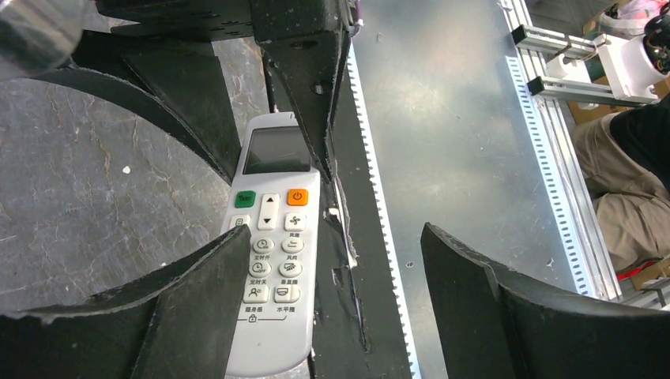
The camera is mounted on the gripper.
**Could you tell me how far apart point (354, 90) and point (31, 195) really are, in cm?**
About 36.4 centimeters

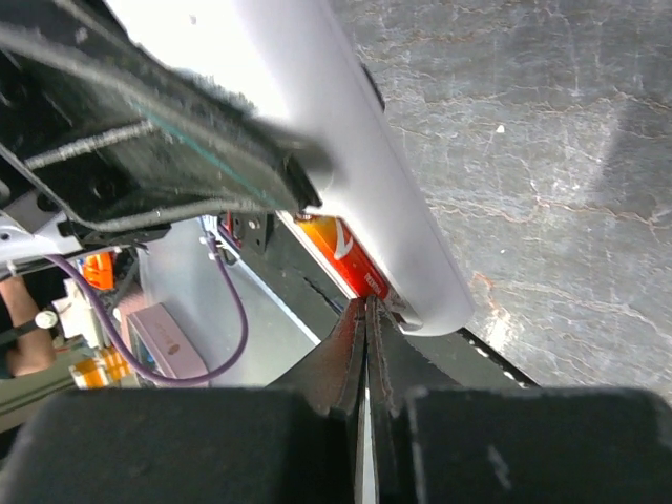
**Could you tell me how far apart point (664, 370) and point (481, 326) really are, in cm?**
About 10.0 centimeters

